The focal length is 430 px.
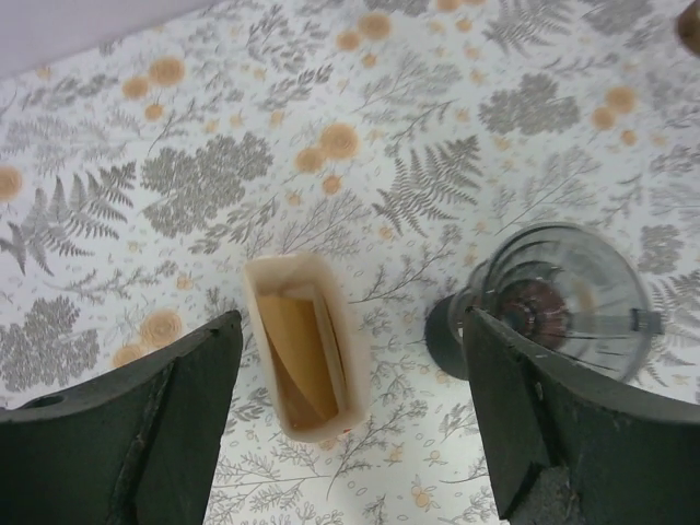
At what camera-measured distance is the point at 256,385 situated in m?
0.420

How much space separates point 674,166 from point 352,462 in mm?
515

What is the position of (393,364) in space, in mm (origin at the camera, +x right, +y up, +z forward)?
(37, -103, 436)

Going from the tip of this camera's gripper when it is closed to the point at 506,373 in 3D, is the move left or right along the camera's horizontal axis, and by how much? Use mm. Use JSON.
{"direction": "right", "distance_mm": 39}

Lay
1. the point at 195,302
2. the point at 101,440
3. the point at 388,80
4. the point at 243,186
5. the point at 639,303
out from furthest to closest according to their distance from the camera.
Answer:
the point at 388,80 > the point at 243,186 > the point at 195,302 > the point at 639,303 > the point at 101,440

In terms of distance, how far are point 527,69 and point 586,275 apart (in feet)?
1.230

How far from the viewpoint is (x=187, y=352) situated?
0.335 feet

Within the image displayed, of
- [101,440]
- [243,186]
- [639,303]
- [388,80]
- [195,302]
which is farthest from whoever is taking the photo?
[388,80]

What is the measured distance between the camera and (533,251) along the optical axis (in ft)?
0.899

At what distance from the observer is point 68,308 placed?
1.391 feet

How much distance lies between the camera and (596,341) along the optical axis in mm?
271

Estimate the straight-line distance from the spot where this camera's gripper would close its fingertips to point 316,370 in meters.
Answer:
0.235

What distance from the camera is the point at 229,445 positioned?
1.327 feet

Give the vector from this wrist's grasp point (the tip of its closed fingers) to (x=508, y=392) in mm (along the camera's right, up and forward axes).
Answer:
(39, -12, -44)

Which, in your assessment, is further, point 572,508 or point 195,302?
point 195,302

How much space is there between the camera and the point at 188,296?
1.433 feet

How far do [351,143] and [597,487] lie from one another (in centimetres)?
46.4

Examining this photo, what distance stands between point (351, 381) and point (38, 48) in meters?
0.502

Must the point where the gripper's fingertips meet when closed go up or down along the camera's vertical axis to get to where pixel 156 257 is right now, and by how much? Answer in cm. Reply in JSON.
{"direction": "up", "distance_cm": 2.6}

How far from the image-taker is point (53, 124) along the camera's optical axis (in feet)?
1.550

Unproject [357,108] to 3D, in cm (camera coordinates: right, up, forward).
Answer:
(0.1, 18.4, 50.7)

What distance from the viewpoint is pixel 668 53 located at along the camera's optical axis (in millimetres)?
567

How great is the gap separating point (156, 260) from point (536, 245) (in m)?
0.365

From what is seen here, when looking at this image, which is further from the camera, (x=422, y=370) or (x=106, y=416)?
(x=422, y=370)

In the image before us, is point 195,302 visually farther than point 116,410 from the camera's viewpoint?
Yes

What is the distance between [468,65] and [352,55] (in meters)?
0.146

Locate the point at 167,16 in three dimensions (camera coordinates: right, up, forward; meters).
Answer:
(-0.230, 0.301, 0.516)
